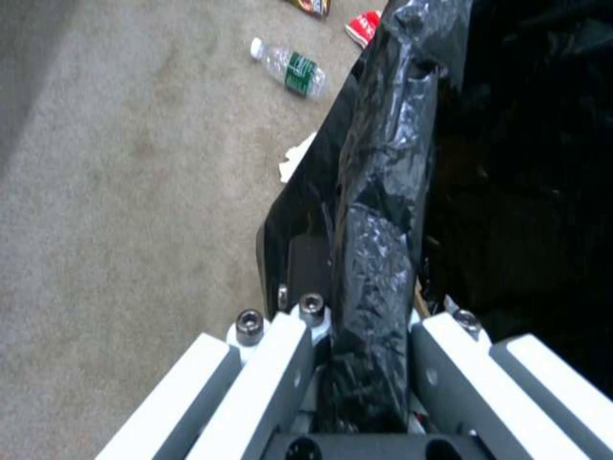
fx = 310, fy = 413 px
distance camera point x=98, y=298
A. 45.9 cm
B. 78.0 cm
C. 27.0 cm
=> A
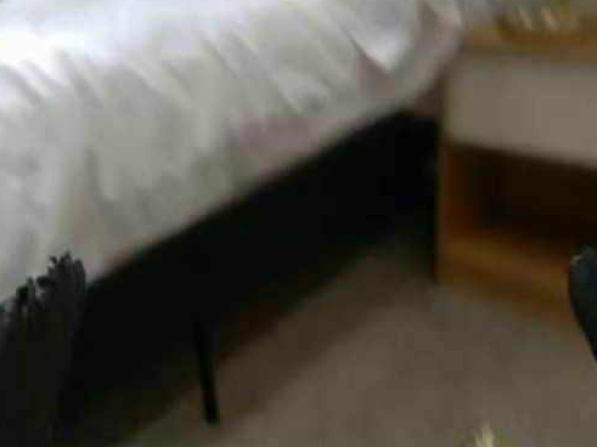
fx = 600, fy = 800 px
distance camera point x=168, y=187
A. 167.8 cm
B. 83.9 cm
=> B
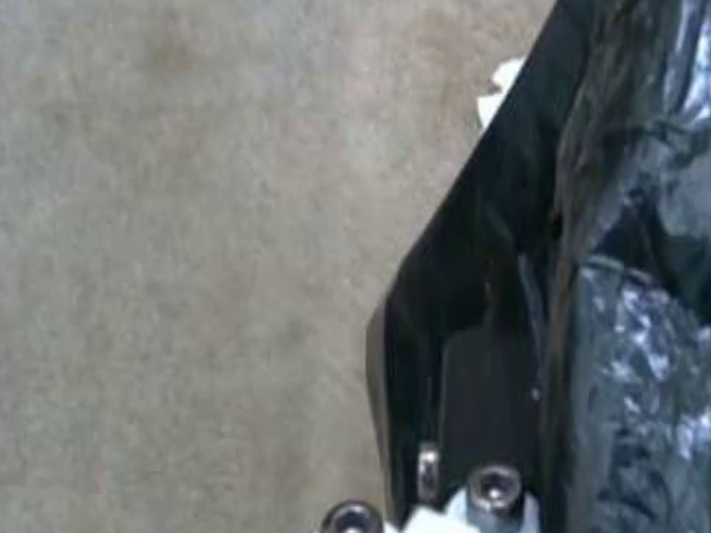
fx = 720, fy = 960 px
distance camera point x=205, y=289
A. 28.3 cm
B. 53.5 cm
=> B
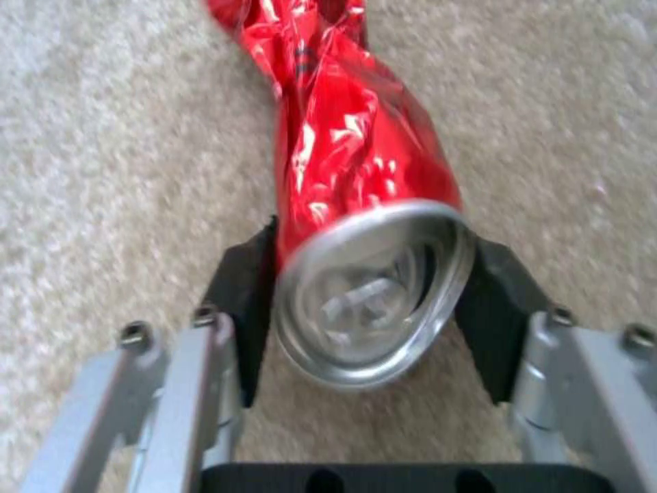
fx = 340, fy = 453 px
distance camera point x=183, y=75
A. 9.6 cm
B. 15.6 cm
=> B
